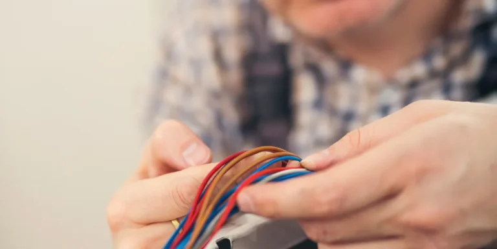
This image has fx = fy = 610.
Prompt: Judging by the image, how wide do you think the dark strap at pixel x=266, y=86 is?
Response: roughly 3.9 cm

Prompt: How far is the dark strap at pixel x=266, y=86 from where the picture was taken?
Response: roughly 51.7 cm

